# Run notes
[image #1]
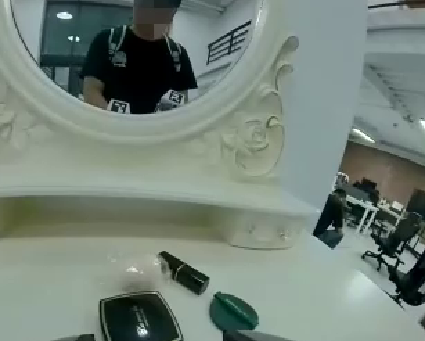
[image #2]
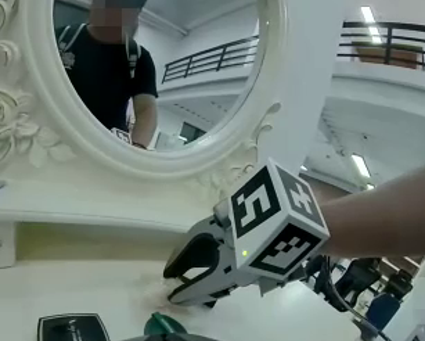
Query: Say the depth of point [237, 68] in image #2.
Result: 455.8 cm
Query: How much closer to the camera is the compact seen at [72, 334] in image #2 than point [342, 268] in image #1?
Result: 27.9 cm
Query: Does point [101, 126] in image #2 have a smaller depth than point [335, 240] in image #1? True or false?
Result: true
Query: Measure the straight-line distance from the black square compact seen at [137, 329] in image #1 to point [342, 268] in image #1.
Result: 43.7 cm
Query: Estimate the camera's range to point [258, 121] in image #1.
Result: 44.6 cm
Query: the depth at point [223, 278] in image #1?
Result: 26.4 cm
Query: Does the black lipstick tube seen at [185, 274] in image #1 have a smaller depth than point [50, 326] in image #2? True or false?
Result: false
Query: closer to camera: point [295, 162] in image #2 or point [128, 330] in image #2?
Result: point [128, 330] in image #2
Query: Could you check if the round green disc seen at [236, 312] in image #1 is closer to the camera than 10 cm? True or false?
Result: false
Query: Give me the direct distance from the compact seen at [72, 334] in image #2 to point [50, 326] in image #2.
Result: 2.3 cm
